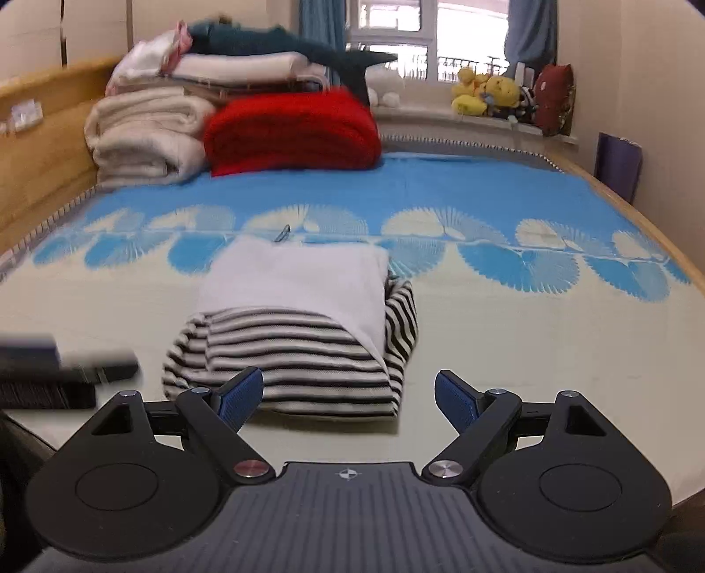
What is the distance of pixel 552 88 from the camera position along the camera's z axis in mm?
1078

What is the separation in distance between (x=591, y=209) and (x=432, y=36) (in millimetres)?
1709

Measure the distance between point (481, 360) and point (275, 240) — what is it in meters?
0.446

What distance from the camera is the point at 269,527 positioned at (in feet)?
0.137

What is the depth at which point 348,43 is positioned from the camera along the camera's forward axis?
170.9 cm

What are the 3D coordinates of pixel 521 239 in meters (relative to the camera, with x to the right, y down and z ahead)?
(0.365, -0.122, 0.630)

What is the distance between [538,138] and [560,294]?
3.856 ft

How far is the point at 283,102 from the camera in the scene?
0.875 metres

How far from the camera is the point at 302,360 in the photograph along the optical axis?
0.994 feet

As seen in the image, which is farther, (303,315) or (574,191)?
(574,191)

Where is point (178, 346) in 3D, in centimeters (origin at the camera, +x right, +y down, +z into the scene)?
(-19.3, 5.6, 33.4)

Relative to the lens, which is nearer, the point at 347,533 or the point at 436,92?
the point at 347,533

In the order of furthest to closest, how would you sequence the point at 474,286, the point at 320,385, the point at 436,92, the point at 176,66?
the point at 436,92 > the point at 176,66 > the point at 474,286 > the point at 320,385

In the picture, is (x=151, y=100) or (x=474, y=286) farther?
(x=151, y=100)

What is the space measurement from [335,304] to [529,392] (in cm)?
25.3

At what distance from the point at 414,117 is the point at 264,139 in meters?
0.726

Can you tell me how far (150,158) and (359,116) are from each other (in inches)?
29.42

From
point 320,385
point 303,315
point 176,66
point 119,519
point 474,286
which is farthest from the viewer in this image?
point 176,66

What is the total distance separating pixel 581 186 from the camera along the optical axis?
3.034 feet

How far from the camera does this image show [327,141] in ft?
3.011

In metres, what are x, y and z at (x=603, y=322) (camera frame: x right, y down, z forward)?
(0.414, 0.042, 0.421)

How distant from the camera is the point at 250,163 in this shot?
98.6 cm

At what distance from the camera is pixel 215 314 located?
13.81 inches
